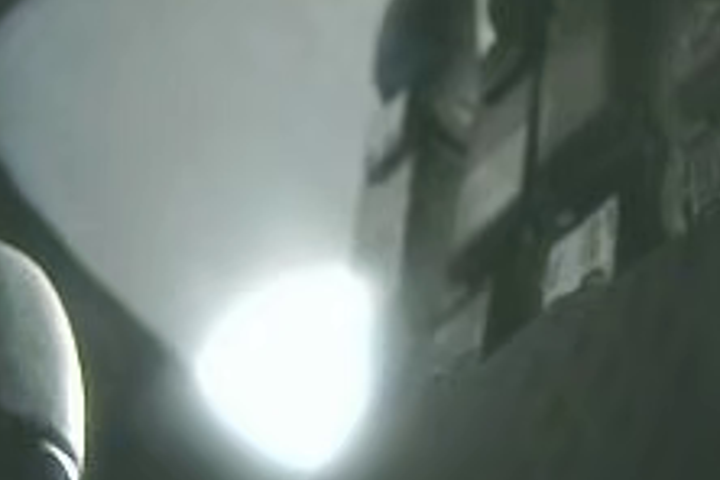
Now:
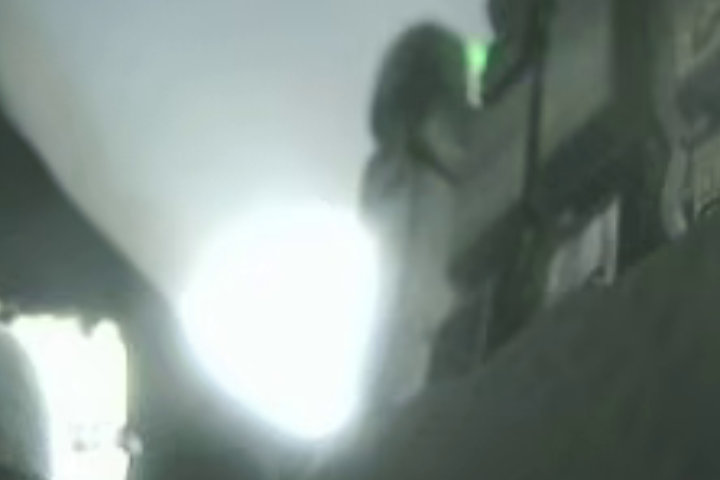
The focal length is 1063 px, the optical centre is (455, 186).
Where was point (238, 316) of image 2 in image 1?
[253, 370]
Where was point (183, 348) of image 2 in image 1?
[199, 403]
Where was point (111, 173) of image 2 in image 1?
[123, 243]
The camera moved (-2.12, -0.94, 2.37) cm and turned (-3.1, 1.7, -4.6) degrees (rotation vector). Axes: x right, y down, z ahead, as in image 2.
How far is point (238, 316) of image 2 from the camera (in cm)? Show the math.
Match in image 1: (253, 370)
Lens distortion: small
Corrected for the turn = (253, 370) rotated by (3.1, -1.7, 4.6) degrees = (210, 294)
Disparity in x = 210 − 238 = -28 px
Pixels from centre = 210 − 455 = -245 px
Depth = (focal length × move right − pixels from centre × move ahead) ÷ disparity = (1063 × (-2.12) − (-245) × 2.37) ÷ (-28) = (-2253.56 − (-580.65)) ÷ (-28) = -1672.91 ÷ (-28) = 59.7 cm
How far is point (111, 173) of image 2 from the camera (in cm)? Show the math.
Match in image 1: (123, 243)
Lens distortion: small
Corrected for the turn = (123, 243) rotated by (3.1, -1.7, 4.6) degrees = (87, 157)
Disparity in x = 87 − 111 = -24 px
Pixels from centre = 87 − 455 = -368 px
Depth = (focal length × move right − pixels from centre × move ahead) ÷ disparity = (1063 × (-2.12) − (-368) × 2.37) ÷ (-24) = (-2253.56 − (-872.16)) ÷ (-24) = -1381.4 ÷ (-24) = 57.6 cm
